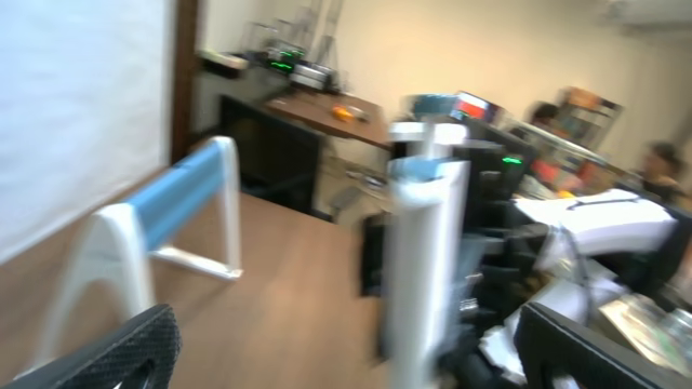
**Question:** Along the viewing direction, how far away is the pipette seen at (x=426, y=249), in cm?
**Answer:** 15.8

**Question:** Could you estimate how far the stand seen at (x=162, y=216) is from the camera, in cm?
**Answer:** 40.5

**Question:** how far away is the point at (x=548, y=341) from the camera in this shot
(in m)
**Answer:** 0.078

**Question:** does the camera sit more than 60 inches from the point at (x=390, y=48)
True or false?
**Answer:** True

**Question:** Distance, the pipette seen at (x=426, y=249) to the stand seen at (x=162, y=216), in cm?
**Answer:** 34.7

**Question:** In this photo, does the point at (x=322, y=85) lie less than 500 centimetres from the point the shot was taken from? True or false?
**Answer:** True

